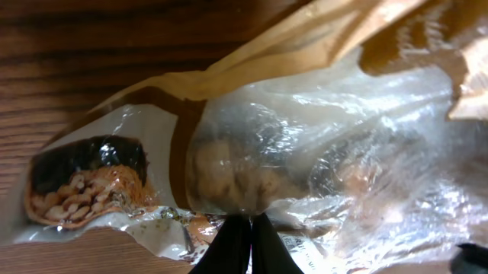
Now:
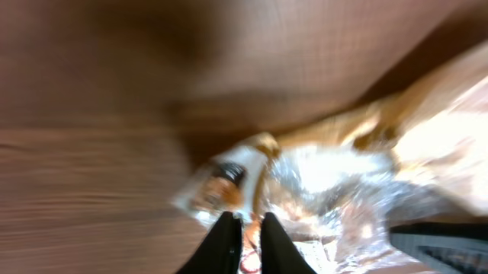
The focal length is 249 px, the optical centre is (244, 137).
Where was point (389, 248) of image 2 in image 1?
[430, 231]
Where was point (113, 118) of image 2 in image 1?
out of view
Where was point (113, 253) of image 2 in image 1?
[33, 247]
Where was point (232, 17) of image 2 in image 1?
out of view
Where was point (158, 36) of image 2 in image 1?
out of view
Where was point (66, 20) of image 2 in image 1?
out of view
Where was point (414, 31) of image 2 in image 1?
out of view
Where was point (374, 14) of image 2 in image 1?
out of view
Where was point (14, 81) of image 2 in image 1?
out of view
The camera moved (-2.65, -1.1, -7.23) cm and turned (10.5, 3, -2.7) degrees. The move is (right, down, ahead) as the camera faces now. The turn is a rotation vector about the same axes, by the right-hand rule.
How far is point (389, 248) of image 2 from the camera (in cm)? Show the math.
In image 1: (430, 231)
Lens distortion: small
Corrected for the turn = (430, 231) rotated by (-10.5, -3, 2.7) degrees = (421, 292)
Parallax in y = 292 - 248 = 44 px
Pixels from centre = 292 - 137 = 155 px
Depth = (focal length · move down - pixels from centre · move ahead) / parallax = (249 · (-1.1) - 155 · (-7.23)) / 44 = (-273.9 - (-1120.65)) / 44 = 846.75 / 44 = 19.2 cm
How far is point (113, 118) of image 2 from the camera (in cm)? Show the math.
In image 1: out of view, so can't triangulate
Estimated depth ≈ 13.6 cm
